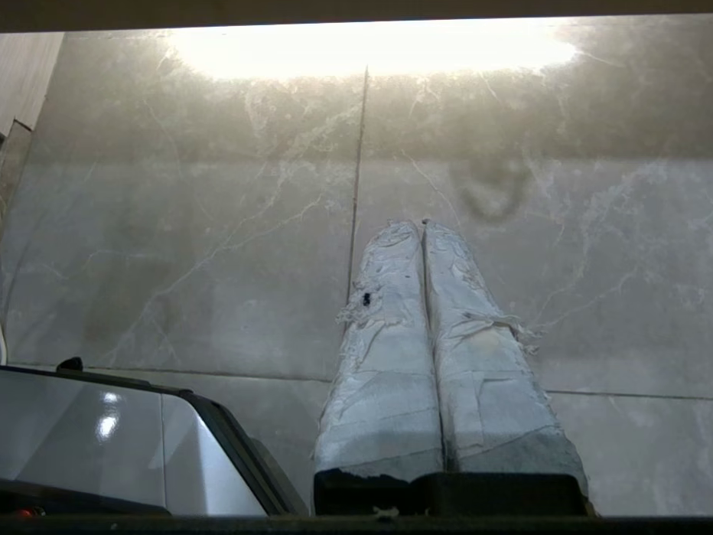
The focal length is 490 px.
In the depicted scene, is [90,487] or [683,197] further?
[683,197]

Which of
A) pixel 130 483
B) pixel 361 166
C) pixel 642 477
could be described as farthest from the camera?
pixel 361 166

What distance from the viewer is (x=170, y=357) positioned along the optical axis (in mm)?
686

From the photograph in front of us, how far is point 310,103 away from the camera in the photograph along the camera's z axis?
0.794 m

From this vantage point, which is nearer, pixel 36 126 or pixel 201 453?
pixel 201 453

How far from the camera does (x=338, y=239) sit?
0.707 metres

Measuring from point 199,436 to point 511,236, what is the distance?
470 millimetres

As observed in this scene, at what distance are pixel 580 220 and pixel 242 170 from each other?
505mm

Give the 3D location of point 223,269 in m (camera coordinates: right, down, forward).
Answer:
(-0.192, 0.003, 0.719)

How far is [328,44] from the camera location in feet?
2.730

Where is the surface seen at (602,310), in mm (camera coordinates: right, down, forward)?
(318, 55, 621)

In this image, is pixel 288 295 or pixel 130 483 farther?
pixel 288 295

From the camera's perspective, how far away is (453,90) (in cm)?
76.4

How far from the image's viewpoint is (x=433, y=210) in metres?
0.701

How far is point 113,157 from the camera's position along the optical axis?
816 millimetres

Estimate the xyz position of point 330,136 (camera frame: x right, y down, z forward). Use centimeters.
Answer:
(-4.0, -20.3, 76.8)

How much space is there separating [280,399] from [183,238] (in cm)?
28.7

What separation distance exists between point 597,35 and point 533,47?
4.11 inches

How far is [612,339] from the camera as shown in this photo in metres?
0.607

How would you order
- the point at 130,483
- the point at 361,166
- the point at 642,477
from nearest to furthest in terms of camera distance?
1. the point at 130,483
2. the point at 642,477
3. the point at 361,166

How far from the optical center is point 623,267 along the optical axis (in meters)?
0.636

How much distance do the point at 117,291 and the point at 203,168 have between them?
0.225 metres

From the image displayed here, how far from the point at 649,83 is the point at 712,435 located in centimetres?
51.2
